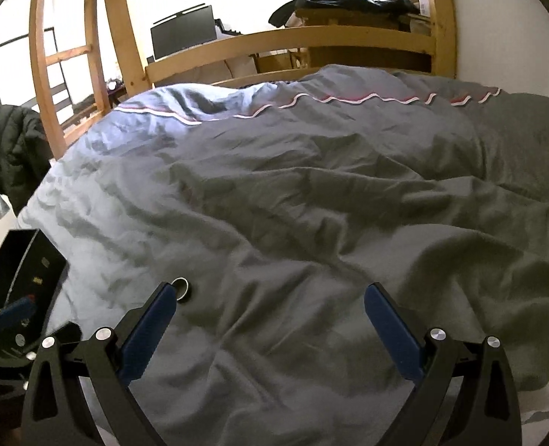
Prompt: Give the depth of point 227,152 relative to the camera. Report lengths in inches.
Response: 10.8 in

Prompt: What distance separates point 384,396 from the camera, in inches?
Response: 3.6 in

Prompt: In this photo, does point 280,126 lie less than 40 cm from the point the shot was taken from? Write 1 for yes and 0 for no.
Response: 1

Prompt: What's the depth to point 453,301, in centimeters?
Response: 11.0 cm

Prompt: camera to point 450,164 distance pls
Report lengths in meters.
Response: 0.212 m

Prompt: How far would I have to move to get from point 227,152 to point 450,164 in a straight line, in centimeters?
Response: 27.7 cm

